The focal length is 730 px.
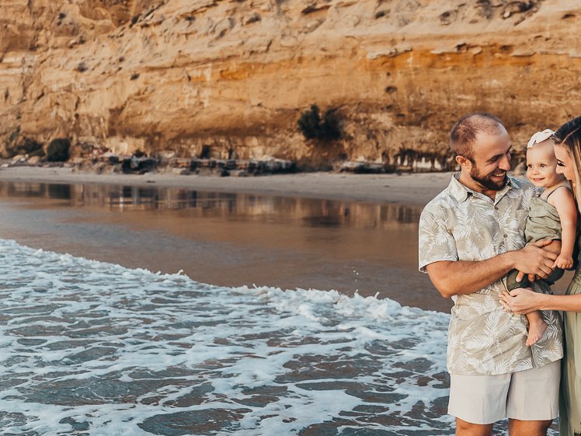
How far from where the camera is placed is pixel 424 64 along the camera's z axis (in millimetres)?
28983

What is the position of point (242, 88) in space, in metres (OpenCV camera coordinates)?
(-2.20, -6.05, 35.05)

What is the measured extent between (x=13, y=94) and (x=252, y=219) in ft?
138

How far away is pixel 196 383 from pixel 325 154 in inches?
1042

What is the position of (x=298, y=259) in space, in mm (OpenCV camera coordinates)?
(122, 596, 10514)

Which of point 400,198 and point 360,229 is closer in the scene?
point 360,229

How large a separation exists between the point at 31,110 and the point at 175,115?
659 inches

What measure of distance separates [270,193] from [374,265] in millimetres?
14509

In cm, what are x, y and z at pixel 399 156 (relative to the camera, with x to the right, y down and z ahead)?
(439, -245, 2931)

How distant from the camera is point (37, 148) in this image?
48.3 metres

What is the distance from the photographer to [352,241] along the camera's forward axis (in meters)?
12.1

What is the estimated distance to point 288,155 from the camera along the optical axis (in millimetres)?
32472

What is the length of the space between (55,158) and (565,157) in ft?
148

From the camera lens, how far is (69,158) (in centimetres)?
4577

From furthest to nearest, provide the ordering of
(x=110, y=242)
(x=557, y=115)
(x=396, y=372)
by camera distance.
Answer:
1. (x=557, y=115)
2. (x=110, y=242)
3. (x=396, y=372)

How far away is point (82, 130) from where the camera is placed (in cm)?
4513

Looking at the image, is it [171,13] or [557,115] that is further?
[171,13]

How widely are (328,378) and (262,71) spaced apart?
30.0m

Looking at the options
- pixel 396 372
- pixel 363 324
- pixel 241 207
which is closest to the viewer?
pixel 396 372

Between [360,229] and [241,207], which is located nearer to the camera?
[360,229]

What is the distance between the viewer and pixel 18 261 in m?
11.0

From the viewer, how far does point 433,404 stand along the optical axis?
15.8ft

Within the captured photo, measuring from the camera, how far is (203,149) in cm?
3608
